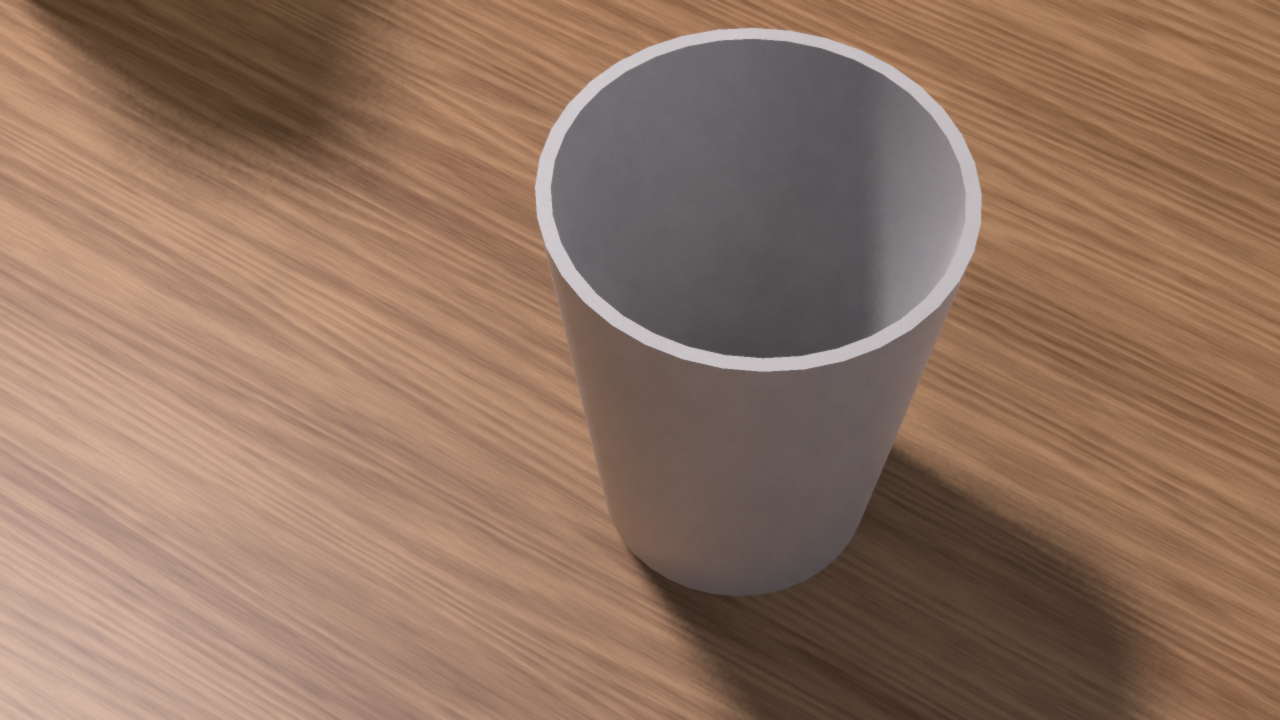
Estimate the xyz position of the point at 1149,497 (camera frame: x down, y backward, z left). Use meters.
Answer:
(0.031, -0.525, -0.116)

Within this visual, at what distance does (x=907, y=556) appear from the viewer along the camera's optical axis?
0.515 metres

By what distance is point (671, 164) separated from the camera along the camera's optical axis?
485mm

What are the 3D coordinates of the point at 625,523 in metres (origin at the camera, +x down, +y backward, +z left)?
(0.036, -0.504, 0.003)

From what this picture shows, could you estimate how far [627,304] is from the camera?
0.504 meters

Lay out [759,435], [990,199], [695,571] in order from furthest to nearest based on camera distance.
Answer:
1. [990,199]
2. [695,571]
3. [759,435]

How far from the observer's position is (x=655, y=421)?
44.6 cm

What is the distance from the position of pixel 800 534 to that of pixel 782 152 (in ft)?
0.265

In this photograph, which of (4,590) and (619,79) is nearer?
(619,79)

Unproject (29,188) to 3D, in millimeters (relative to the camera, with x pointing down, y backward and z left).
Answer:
(-43, -575, 153)

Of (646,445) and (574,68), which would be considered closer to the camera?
(646,445)

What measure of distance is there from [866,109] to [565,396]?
0.369ft

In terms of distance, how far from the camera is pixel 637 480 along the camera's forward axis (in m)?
0.476

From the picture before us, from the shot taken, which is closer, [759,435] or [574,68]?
[759,435]

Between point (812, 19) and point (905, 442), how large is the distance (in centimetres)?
13.6

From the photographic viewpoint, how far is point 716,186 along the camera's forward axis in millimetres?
494

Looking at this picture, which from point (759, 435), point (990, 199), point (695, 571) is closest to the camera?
point (759, 435)

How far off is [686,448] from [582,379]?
0.094 feet

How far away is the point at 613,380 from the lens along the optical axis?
1.455 ft

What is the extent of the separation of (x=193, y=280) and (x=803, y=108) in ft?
0.549

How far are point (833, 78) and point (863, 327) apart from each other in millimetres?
63

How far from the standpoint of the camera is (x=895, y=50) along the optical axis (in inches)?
23.84

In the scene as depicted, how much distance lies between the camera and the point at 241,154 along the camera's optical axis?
582 mm
